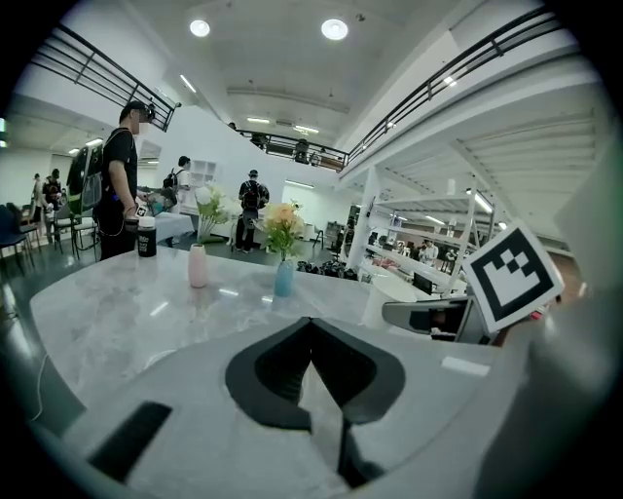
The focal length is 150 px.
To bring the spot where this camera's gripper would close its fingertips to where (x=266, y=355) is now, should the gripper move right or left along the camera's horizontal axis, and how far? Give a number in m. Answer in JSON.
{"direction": "left", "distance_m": 0.030}

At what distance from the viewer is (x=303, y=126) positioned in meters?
4.778

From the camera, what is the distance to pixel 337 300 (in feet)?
1.673

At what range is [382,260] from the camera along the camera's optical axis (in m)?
3.196

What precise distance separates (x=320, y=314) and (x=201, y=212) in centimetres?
44.8

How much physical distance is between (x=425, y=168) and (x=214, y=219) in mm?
3679

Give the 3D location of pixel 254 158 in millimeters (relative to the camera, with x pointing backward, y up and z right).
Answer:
(-3205, 2178, -1423)

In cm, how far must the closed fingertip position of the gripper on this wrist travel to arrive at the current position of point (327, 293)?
46.2

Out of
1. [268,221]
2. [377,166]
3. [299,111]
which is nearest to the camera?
[268,221]

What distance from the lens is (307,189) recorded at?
5302 millimetres

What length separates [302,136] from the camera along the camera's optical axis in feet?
16.119

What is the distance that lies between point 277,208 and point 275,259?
2.676 m

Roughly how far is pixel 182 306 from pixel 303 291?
37.8cm

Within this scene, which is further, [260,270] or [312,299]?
[260,270]

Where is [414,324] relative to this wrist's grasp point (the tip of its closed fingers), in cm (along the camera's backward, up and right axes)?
(-2.1, -3.2, 10.4)

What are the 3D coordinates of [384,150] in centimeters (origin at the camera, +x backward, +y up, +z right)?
(-232.6, 180.4, 137.8)

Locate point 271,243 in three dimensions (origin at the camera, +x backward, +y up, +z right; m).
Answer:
(-0.427, 0.009, -0.121)

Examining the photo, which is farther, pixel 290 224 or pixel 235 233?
pixel 235 233

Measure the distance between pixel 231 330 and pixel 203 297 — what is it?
149 millimetres

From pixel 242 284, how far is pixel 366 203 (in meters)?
2.902

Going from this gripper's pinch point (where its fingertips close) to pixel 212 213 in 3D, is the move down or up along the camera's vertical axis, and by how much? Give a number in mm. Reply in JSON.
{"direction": "up", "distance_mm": 142}

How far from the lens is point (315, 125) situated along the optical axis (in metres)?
4.767

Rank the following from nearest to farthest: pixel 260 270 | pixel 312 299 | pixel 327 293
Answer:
pixel 312 299 → pixel 327 293 → pixel 260 270

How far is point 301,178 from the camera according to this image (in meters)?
4.776

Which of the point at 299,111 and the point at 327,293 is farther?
the point at 299,111

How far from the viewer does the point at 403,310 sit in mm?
147

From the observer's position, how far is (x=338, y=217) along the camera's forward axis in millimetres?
5605
